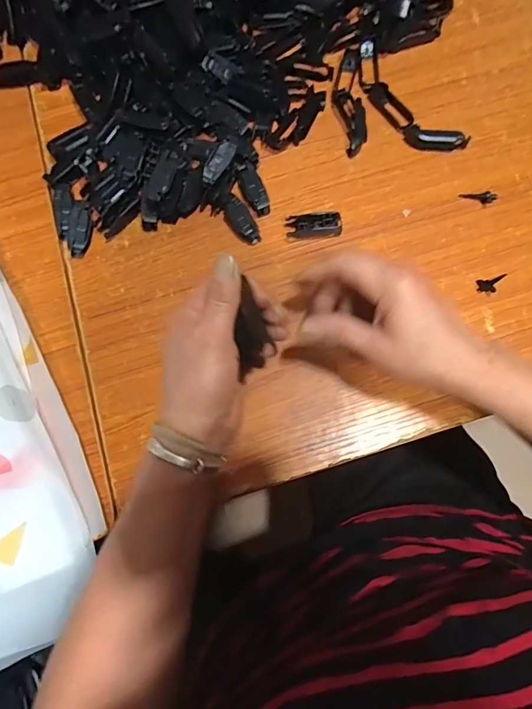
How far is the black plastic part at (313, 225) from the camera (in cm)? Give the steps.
Edge pixels: (284, 225), (341, 220)
Actual size: about 5.1 cm
Size in the image = sqrt((341 - 284)^2 + (225 - 220)^2) = 57 px
Focal length: about 440 px
Depth = focal length * actual size / size in the image = 440 * 5.1 / 57 = 39.4 cm
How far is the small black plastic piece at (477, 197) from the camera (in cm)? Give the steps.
Edge pixels: (459, 198), (495, 193)
Actual size: about 3.4 cm
Size in the image = sqrt((495 - 459)^2 + (198 - 193)^2) = 36 px
Depth = focal length * actual size / size in the image = 440 * 3.4 / 36 = 41.6 cm
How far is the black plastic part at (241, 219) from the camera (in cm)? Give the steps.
Edge pixels: (227, 196), (258, 242)
Actual size: about 5.0 cm
Size in the image = sqrt((258 - 227)^2 + (242 - 196)^2) = 55 px
Depth = focal length * actual size / size in the image = 440 * 5.0 / 55 = 40.0 cm
